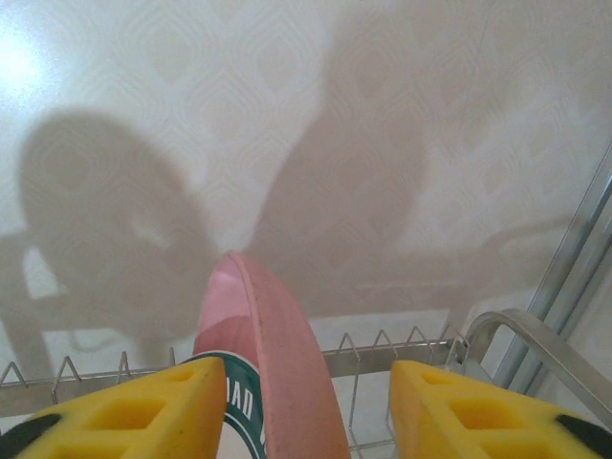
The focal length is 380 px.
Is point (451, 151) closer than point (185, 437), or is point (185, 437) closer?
point (185, 437)

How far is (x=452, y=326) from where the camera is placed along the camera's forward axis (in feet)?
1.321

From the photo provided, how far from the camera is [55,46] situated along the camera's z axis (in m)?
0.201

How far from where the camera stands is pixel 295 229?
11.61 inches

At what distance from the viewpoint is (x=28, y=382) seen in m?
0.234

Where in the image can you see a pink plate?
(276, 354)

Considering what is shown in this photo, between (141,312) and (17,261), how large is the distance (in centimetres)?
9.2

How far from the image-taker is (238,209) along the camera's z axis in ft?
0.905

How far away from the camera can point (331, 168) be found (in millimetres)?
276

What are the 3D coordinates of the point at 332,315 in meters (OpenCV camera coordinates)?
(0.025, 0.077, 0.352)

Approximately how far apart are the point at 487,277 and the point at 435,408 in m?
0.349

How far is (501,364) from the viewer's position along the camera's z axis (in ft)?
1.483

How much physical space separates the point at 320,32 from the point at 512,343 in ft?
1.317

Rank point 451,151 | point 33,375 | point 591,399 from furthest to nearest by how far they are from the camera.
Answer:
point 33,375 > point 451,151 > point 591,399

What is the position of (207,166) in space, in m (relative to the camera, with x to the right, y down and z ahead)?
(-0.066, -0.044, 0.254)

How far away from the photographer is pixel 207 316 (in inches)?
7.51

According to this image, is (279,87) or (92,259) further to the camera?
(92,259)

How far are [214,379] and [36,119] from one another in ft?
0.704
